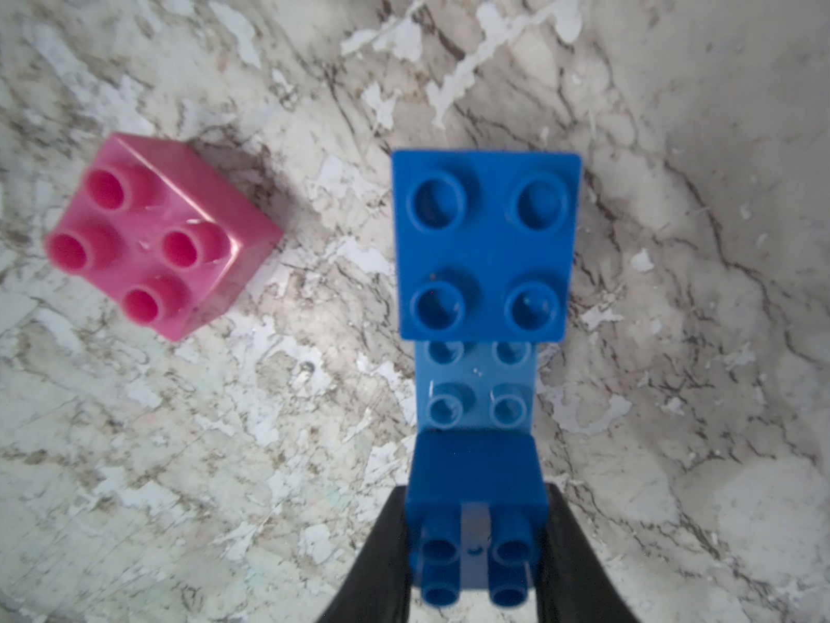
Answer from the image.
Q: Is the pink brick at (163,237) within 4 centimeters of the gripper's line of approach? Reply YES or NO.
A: NO.
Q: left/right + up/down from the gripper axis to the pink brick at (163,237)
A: You'd move 64 millimeters left and 68 millimeters up.
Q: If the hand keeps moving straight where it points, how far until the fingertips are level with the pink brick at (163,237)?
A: 8 millimeters along the approach axis.
